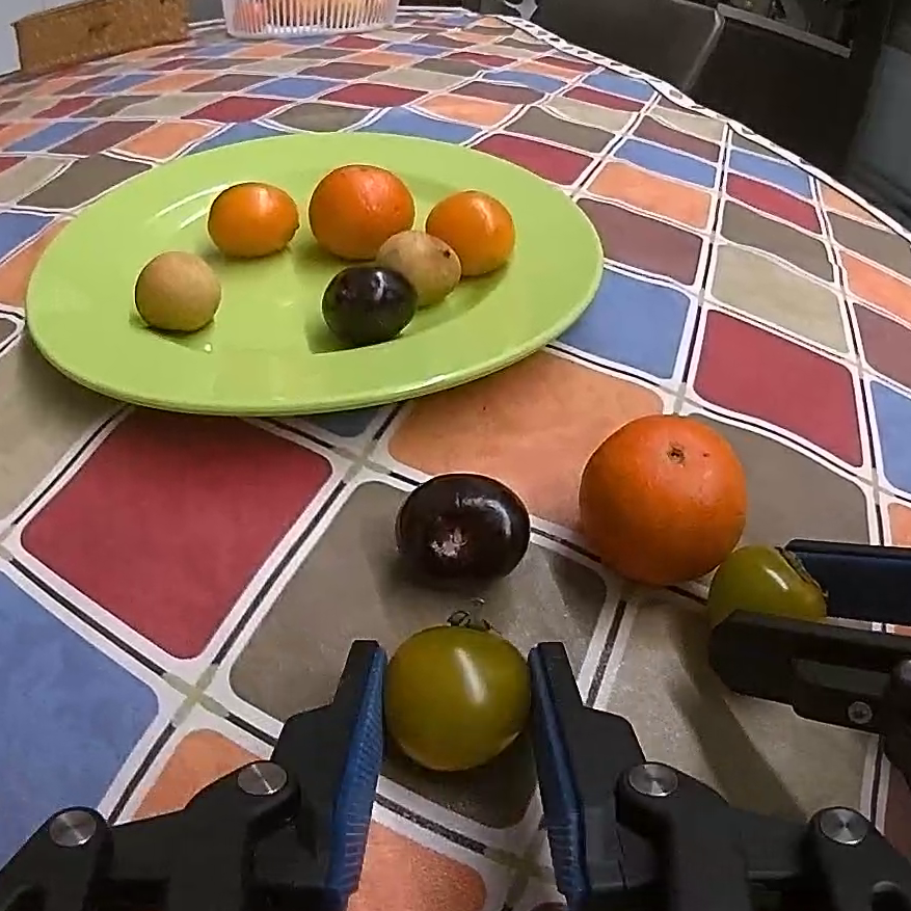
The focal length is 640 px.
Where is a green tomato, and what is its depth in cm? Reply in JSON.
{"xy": [454, 690], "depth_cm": 10.7}
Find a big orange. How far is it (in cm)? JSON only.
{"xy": [662, 492], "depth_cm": 13.1}
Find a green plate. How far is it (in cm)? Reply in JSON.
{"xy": [269, 356], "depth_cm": 17.5}
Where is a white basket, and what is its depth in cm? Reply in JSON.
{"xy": [287, 5], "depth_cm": 60.0}
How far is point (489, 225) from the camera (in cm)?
20.9
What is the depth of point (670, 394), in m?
0.199
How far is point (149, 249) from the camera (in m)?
0.222
